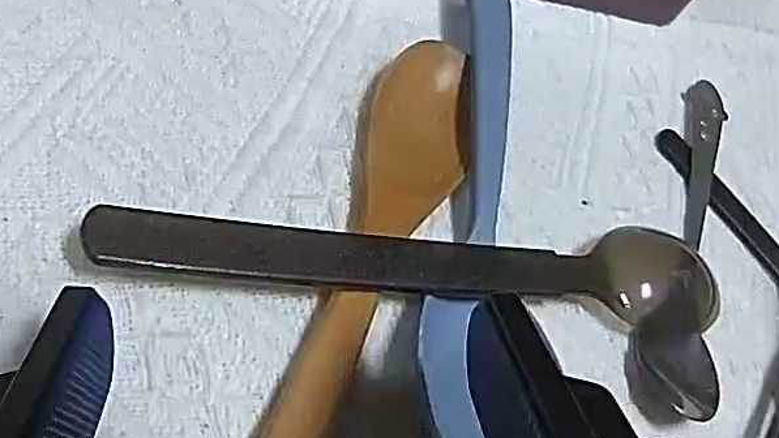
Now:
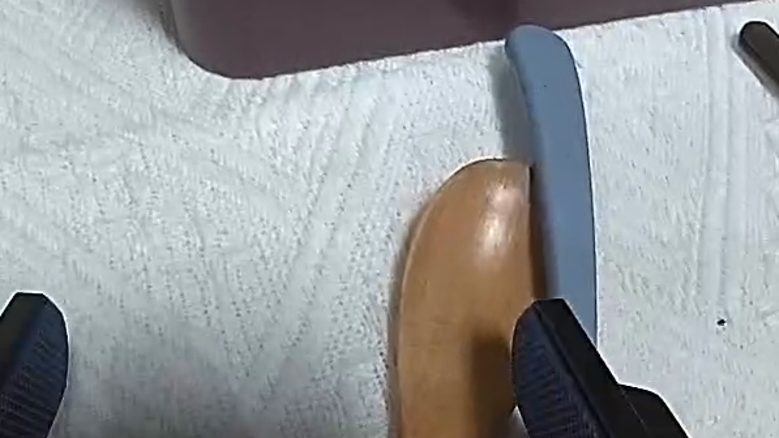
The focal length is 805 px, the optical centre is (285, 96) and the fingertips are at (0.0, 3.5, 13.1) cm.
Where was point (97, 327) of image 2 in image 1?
[139, 78]
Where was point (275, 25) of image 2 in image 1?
out of view
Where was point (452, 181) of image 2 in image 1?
[412, 49]
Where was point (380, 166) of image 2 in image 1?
[358, 30]
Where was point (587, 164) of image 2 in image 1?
[508, 70]
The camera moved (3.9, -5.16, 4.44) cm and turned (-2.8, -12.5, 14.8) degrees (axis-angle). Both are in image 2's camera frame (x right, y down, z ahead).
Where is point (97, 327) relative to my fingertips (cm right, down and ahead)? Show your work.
In image 1: (139, 78)
Lens distortion: small
With the camera's turn undone = (139, 78) rotated by (2.8, 12.5, -14.8) degrees = (309, 54)
Parallax in y = 54 - 327 = -273 px
Pixels from centre = 54 - 96 = -42 px
Depth = (focal length * move down - pixels from centre * move ahead) / parallax = (805 * (-5.16) - (-42) * 4.44) / (-273) = (-4153.8 - (-186.48)) / (-273) = -3967.32 / (-273) = 14.5 cm
Right of the camera ≈ -3.6 cm
Down from the camera ≈ 4.4 cm
Offset = (right, down, depth) - fingertips = (-3.6, 4.4, 14.5) - (0.0, 3.5, 13.1) = (-3.6, 0.9, 1.4) cm
Between the fingers? maybe
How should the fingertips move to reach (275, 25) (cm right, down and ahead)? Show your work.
In image 1: out of view, so can't triangulate
Estimated depth ≈ 16.3 cm
Right of the camera = (x - centre x) * depth / focal length = (275 - 285) * 16.3 / 805 = -0.2 cm
Down from the camera = (y - centre y) * depth / focal length = (25 - 96) * 16.3 / 805 = -1.4 cm
Offset = (right, down, depth) - fingertips = (-0.2, -1.4, 16.3) - (0.0, 3.5, 13.1) = (-0.2, -4.9, 3.2) cm
Between the fingers? no
